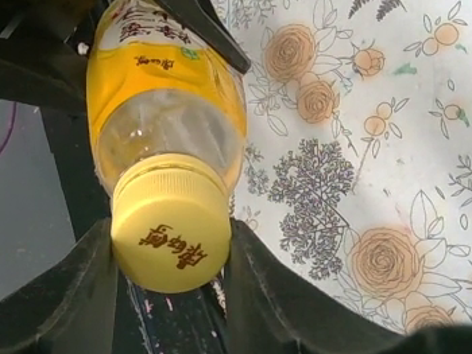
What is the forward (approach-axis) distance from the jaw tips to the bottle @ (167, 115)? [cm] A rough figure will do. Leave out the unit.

3

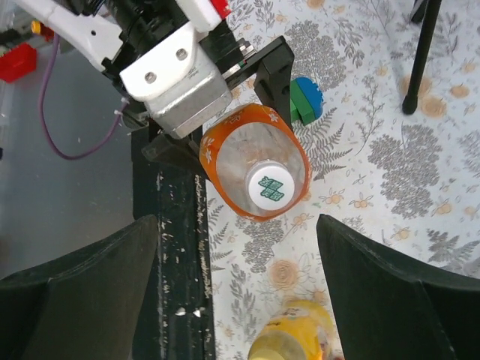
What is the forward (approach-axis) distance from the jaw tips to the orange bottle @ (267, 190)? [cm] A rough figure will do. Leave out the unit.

3

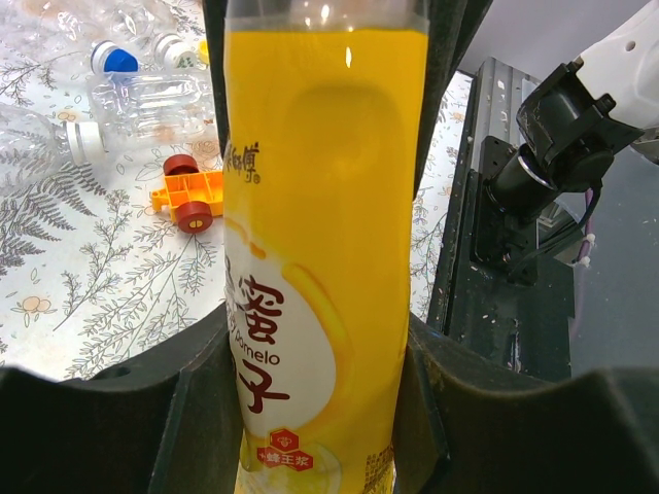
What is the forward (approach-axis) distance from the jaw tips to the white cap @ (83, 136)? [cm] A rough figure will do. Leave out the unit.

17

